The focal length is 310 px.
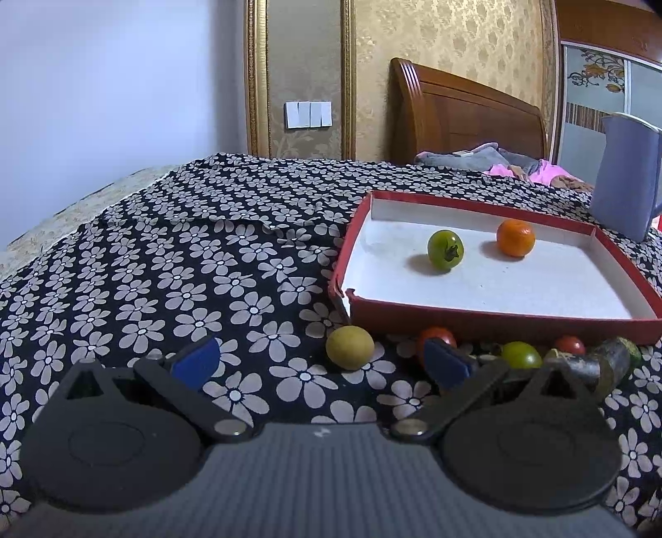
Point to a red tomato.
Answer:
(437, 333)

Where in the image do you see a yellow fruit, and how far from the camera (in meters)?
(350, 347), 0.165 meters

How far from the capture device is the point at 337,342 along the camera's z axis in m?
0.166

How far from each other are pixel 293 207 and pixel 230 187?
15.7 centimetres

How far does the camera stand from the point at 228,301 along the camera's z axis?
0.228 meters

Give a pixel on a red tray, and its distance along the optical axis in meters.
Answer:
(497, 327), 0.170 meters

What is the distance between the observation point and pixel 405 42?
3.449ft

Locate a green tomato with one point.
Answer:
(446, 250)

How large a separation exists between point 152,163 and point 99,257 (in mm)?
633

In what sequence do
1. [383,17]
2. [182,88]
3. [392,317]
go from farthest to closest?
[383,17]
[182,88]
[392,317]

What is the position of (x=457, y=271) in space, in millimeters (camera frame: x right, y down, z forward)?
(121, 7, 258)

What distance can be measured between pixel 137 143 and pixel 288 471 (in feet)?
3.112

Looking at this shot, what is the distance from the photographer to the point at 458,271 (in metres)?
0.257

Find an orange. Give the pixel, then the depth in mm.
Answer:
(515, 238), 265 mm

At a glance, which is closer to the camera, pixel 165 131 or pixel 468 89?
pixel 165 131

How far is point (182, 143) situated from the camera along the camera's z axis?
83.5 centimetres

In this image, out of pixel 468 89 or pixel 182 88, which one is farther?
pixel 468 89

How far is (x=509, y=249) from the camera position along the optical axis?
27.2cm

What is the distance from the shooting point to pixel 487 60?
53.61 inches

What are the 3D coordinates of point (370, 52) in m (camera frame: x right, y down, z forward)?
(0.190, -0.827, 0.990)

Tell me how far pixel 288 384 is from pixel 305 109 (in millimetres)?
955

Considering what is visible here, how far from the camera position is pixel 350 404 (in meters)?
0.144
